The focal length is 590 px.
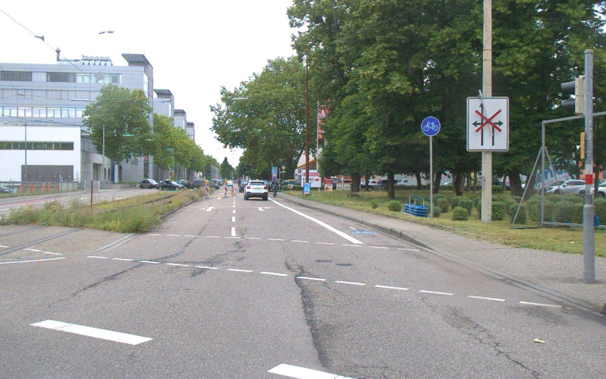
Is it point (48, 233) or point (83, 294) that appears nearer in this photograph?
point (83, 294)

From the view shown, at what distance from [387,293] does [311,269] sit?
2088mm

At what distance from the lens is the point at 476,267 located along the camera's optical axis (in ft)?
34.2

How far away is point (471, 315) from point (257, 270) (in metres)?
3.82

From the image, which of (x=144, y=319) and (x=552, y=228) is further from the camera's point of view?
(x=552, y=228)

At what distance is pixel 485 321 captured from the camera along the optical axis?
21.1 feet

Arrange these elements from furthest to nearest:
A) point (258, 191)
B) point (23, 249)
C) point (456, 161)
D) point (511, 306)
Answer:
point (258, 191) → point (456, 161) → point (23, 249) → point (511, 306)

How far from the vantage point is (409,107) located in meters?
38.8

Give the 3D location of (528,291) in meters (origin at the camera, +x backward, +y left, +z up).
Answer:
(-8.23, -3.15, -1.36)

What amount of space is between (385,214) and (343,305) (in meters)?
15.1

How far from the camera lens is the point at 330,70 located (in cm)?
6053

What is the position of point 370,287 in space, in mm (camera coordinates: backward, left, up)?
(-8257, -939, -1309)

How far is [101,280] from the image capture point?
28.0ft

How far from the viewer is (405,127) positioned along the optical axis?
38.3 metres

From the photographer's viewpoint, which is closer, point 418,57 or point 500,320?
point 500,320

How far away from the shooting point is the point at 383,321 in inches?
250

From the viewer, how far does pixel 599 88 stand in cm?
3359

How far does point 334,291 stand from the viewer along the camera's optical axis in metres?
7.91

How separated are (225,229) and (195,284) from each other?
8.76m

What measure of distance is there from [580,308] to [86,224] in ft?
49.8

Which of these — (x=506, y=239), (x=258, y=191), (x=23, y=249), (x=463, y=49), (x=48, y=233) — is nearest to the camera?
(x=23, y=249)

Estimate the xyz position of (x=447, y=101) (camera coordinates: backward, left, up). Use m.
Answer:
(-40.93, -10.10, 5.87)

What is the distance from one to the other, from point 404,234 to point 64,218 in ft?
36.0
